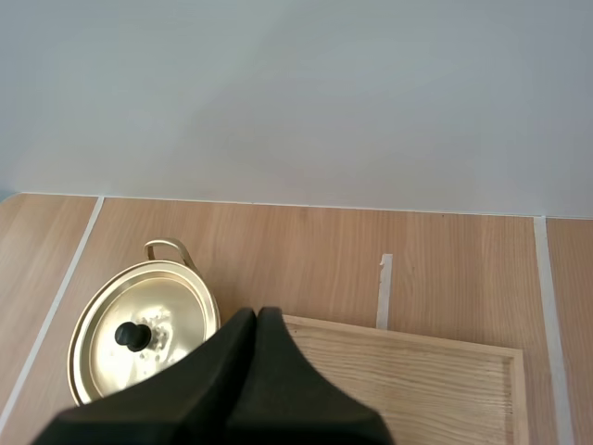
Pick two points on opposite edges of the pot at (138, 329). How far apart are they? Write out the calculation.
Actual span ~ 16.7 cm
Opposite edges: (68, 356), (201, 280)
Span in the image = sqrt((201 - 68)**2 + (356 - 280)**2) = 153 px
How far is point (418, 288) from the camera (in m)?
0.400
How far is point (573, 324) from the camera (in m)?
0.348
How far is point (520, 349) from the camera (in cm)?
35.0
